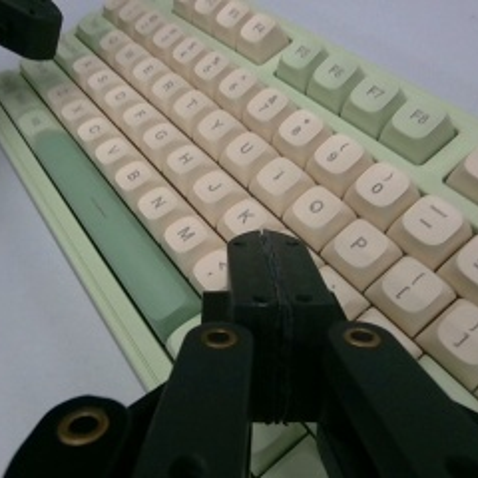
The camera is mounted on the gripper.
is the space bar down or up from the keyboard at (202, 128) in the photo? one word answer down
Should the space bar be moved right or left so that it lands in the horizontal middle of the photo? right
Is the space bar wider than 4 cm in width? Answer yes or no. no
